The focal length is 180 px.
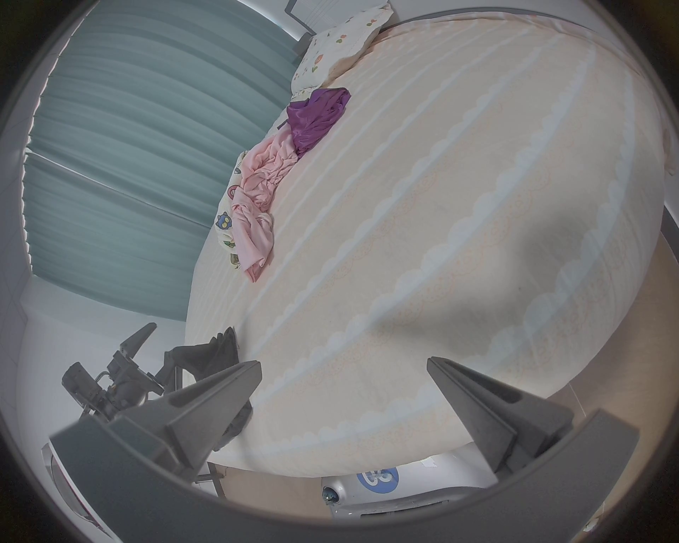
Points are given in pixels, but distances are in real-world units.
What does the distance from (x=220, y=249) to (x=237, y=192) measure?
0.412 meters

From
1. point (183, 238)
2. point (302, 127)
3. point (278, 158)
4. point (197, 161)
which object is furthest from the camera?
point (183, 238)

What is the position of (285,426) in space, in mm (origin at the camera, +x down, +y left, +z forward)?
(189, 66, 180)

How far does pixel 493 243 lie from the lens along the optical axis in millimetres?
104

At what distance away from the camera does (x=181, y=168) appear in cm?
105.7

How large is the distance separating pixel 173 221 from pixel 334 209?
188.9 cm

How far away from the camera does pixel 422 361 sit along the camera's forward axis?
116 mm

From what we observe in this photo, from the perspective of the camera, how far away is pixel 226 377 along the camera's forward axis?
6.6 cm

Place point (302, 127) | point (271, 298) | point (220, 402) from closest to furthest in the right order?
point (220, 402) < point (271, 298) < point (302, 127)

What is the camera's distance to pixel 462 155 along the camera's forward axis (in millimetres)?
130

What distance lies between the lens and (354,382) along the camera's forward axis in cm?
14.4

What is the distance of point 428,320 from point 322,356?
0.359 feet

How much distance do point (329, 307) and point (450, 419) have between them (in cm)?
14.4

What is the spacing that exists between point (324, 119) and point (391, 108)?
157 millimetres

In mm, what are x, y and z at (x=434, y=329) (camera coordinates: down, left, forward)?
(40, -67, 117)

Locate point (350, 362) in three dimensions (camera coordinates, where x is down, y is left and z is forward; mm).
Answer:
(79, -11, 153)

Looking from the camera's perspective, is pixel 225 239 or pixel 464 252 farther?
pixel 225 239

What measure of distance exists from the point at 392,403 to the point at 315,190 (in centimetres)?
28.9

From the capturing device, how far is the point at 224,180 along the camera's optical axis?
50.93 inches

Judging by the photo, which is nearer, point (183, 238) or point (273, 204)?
point (273, 204)

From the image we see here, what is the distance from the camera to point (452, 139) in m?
0.139

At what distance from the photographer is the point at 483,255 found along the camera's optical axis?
0.350 feet

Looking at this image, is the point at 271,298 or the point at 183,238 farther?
the point at 183,238
